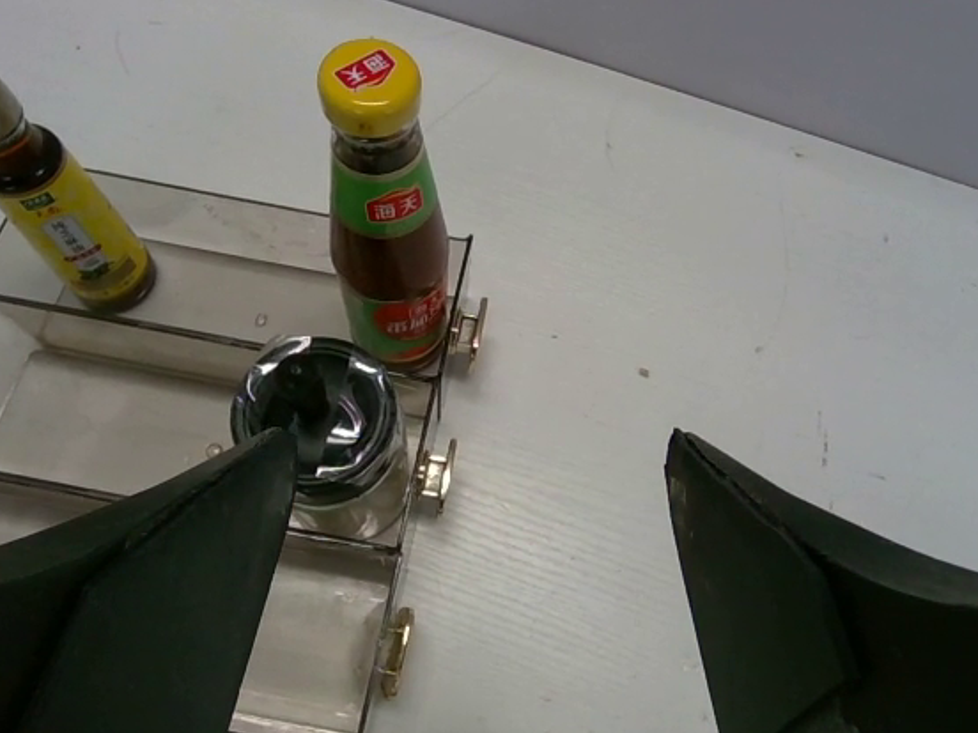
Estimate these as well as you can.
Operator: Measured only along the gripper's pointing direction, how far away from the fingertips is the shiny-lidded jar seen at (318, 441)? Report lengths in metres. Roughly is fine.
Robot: 0.06 m
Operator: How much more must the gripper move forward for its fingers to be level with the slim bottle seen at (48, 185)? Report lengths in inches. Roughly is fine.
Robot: 7 in
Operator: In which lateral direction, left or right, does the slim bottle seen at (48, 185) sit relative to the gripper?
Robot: Left
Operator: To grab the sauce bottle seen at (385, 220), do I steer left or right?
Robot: Left
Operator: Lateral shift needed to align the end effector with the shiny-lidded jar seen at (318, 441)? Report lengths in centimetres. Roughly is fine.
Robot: Left: 6 cm
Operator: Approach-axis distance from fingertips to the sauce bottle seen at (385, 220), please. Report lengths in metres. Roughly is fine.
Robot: 0.13 m
